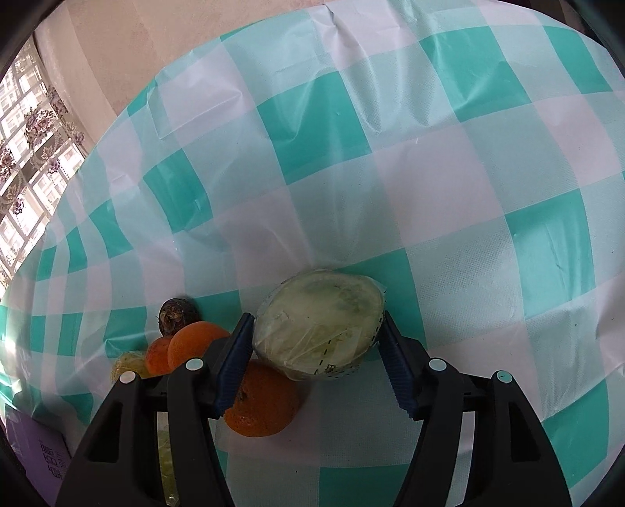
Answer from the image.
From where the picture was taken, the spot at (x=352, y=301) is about 0.10 metres away.
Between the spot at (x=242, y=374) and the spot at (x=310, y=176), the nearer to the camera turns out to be the spot at (x=242, y=374).
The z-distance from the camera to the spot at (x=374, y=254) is 0.13 metres.
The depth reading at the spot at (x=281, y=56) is 0.10 metres.
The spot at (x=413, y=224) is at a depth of 0.12 metres.
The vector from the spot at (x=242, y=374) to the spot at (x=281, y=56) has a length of 0.17 metres.
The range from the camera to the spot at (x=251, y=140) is 0.13 metres.
